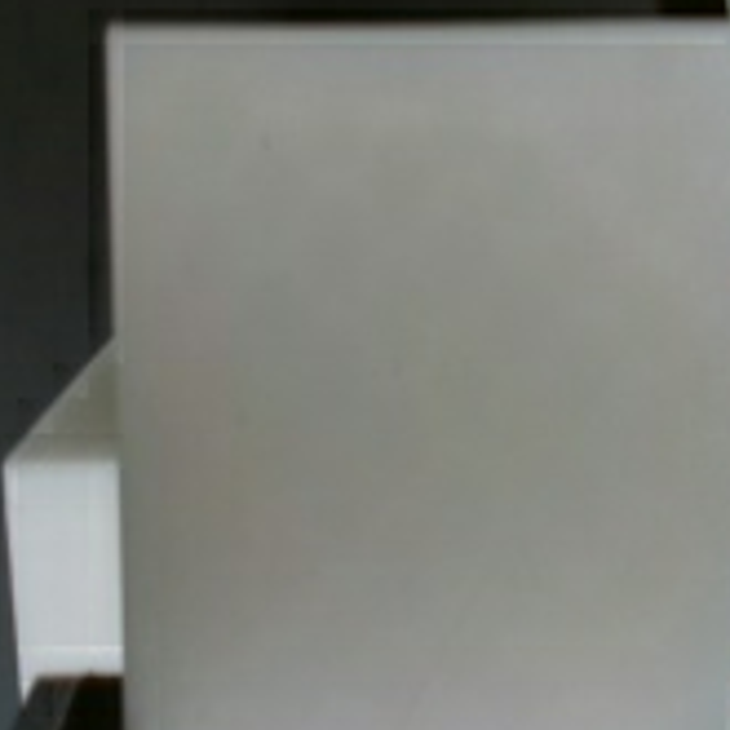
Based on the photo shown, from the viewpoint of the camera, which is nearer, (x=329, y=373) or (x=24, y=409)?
(x=329, y=373)

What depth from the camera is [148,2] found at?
0.732 feet

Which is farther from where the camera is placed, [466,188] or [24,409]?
[24,409]

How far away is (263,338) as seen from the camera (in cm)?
7.3

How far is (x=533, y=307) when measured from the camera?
72 mm

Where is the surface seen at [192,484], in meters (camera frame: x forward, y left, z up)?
(0.074, 0.018, -0.007)

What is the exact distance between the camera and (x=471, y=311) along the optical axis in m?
0.072

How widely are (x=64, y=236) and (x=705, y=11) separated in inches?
8.24

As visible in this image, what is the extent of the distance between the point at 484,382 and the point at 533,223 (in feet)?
0.034

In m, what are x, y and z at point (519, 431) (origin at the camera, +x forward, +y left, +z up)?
(0.073, -0.016, -0.004)

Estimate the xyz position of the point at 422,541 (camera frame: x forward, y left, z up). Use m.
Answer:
(0.073, -0.006, -0.010)

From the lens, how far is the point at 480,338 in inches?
2.85

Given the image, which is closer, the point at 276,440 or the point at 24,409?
the point at 276,440

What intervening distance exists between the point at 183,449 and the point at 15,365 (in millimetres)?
197

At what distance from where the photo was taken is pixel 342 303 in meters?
0.072

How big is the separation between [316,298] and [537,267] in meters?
0.023

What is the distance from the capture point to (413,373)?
7.3 centimetres

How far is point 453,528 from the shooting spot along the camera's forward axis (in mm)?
73

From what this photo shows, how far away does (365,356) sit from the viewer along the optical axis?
73 mm

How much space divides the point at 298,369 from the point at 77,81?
0.606 ft
